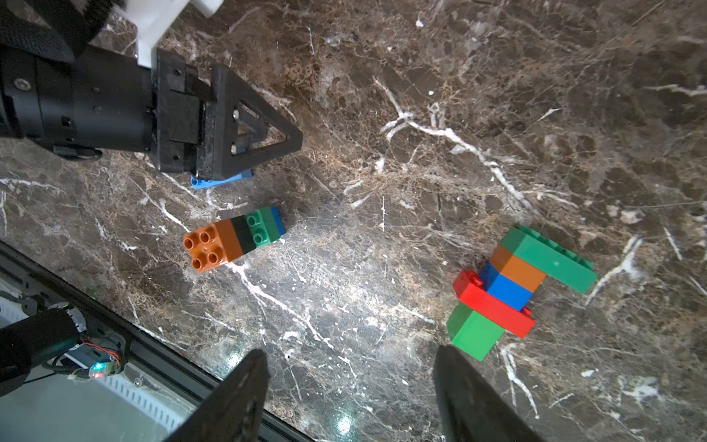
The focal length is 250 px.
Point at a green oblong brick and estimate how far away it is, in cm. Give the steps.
Location: (570, 269)
Opposite edges: (542, 271), (557, 244)
Span in the image = √((557 - 542)² + (271 - 244)²) = 31 px
True span ≈ 2.5 cm
Distance = focal length · true span / span in the image = 250 · 2.5 / 31 = 20.2 cm
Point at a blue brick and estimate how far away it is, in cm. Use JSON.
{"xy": [499, 286], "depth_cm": 21.8}
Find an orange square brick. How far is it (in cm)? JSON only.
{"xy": [509, 264], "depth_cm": 21.4}
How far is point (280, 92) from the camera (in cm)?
26.2
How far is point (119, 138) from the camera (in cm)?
15.2
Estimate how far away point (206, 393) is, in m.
0.358
